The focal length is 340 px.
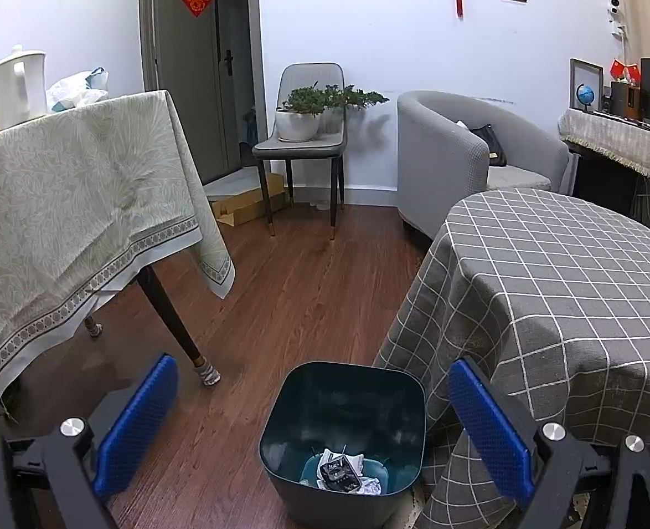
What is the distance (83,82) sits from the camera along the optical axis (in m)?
0.506

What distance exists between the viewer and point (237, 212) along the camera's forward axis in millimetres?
1753

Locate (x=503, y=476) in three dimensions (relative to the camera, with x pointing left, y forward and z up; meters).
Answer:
(-0.049, 0.070, -0.057)

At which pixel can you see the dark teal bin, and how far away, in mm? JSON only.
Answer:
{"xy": [344, 443], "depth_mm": 654}

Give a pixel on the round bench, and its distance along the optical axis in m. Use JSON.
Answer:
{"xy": [563, 293], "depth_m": 0.282}

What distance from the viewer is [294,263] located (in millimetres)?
1414

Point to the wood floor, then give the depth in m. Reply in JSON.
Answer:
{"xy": [258, 293], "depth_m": 1.229}

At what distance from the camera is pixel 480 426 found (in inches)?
3.47

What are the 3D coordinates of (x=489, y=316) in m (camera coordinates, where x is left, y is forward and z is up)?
(-0.165, 0.311, -0.052)

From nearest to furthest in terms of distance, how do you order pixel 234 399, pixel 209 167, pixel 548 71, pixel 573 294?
pixel 573 294
pixel 234 399
pixel 548 71
pixel 209 167

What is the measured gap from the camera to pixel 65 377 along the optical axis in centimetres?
81.1

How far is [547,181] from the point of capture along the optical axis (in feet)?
4.059

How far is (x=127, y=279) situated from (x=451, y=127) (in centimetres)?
107.9

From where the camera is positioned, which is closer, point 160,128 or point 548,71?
point 160,128

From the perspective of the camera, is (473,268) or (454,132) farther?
(454,132)

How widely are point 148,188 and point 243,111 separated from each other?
2.623 meters

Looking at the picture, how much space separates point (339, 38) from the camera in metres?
1.534

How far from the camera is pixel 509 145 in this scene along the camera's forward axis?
140.5 cm

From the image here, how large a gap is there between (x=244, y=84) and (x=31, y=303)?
9.558 feet

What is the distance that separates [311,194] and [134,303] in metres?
1.205
